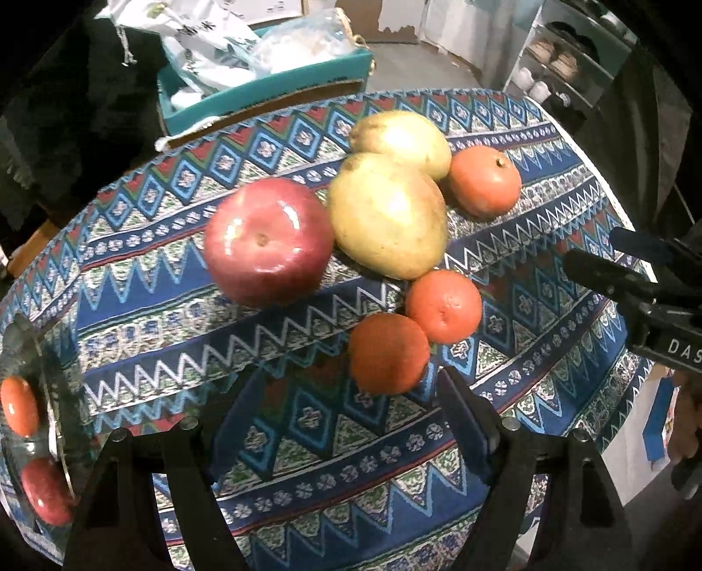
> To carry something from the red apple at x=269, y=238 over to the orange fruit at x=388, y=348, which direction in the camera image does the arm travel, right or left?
Right
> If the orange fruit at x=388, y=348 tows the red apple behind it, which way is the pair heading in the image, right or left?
Right
